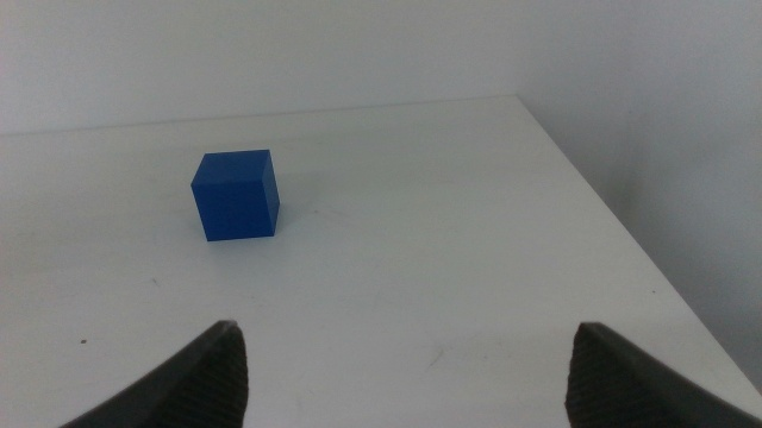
I need to move sideways to line up with the blue cube, and the move is 112 millimeters left.
Looking through the camera, the blue cube is about 393 millimeters away.
